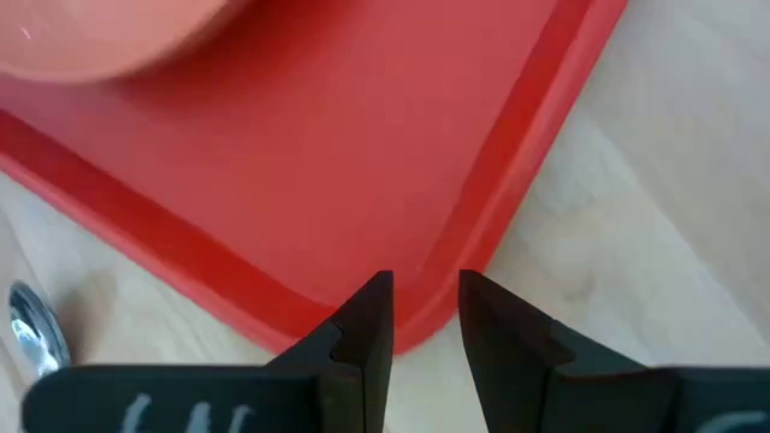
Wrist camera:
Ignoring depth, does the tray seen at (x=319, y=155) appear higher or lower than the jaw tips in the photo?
higher
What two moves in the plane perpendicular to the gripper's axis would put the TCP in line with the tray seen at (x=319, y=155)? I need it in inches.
left by 1.6 in; up by 0.9 in
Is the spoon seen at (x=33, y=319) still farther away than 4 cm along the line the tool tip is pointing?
yes
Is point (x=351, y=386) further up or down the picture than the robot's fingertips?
down
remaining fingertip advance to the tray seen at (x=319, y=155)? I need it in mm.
69 mm
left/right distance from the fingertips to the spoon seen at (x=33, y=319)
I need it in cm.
left by 20.1 cm
